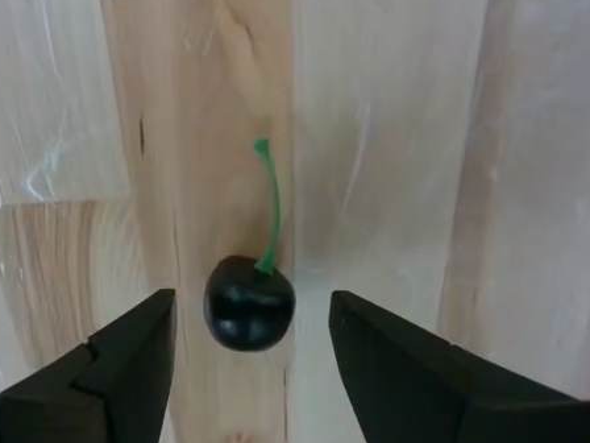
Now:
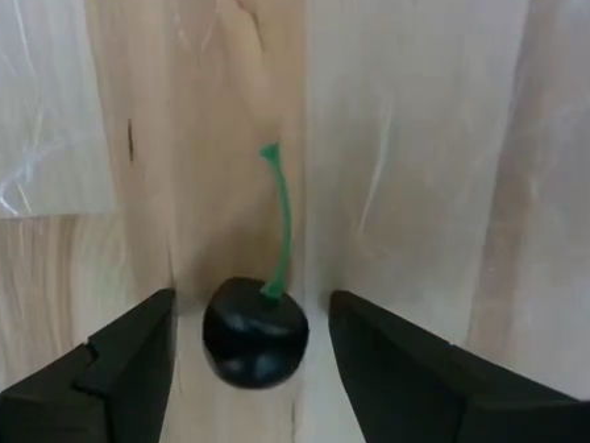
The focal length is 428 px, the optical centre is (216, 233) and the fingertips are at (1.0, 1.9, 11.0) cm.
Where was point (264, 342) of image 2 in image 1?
[256, 309]
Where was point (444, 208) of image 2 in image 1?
[416, 194]
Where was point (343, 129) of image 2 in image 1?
[326, 125]
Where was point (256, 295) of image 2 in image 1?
[250, 271]
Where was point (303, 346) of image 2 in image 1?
[291, 312]
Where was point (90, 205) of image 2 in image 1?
[106, 191]
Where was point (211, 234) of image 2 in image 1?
[212, 216]
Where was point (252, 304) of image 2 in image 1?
[246, 278]
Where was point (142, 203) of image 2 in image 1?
[152, 190]
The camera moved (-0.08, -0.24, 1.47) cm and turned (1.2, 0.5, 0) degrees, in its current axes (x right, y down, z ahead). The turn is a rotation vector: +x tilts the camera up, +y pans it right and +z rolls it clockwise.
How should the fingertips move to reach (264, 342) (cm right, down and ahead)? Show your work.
In image 1: (256, 309)
Lens distortion: small
Corrected for the turn = (256, 309) rotated by (-1.2, -0.5, 0) degrees = (252, 318)
Disparity in y = 318 − 342 = -24 px
Pixels from centre = 318 − 233 = 85 px
Depth = (focal length × move down − pixels from centre × move ahead) / disparity = (428 × (-0.24) − 85 × 1.47) / (-24) = (-102.72 − 124.95) / (-24) = -227.67 / (-24) = 9.5 cm
Right of the camera = (x − centre x) × depth / focal length = (264 − 216) × 9.5 / 428 = 1.1 cm
Down from the camera = (y − centre y) × depth / focal length = (342 − 233) × 9.5 / 428 = 2.4 cm
Offset = (right, down, depth) − fingertips = (1.1, 2.4, 9.5) − (1.0, 1.9, 11.0) = (0.1, 0.5, -1.5) cm
Would closing now pinch that exact spot? yes
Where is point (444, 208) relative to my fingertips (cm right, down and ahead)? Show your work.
In image 1: (416, 194)
Lens distortion: small
Corrected for the turn = (416, 194) rotated by (-1.2, -0.5, 0) degrees = (411, 203)
Disparity in x = 411 − 444 = -33 px
Pixels from centre = 411 − 216 = 195 px
Depth = (focal length × move right − pixels from centre × move ahead) / disparity = (428 × (-0.08) − 195 × 1.47) / (-33) = (-34.24 − 286.65) / (-33) = -320.89 / (-33) = 9.7 cm
Right of the camera = (x − centre x) × depth / focal length = (444 − 216) × 9.7 / 428 = 5.2 cm
Down from the camera = (y − centre y) × depth / focal length = (208 − 233) × 9.7 / 428 = -0.6 cm
Offset = (right, down, depth) − fingertips = (5.2, -0.6, 9.7) − (1.0, 1.9, 11.0) = (4.2, -2.5, -1.3) cm
Would closing now pinch that exact spot? no
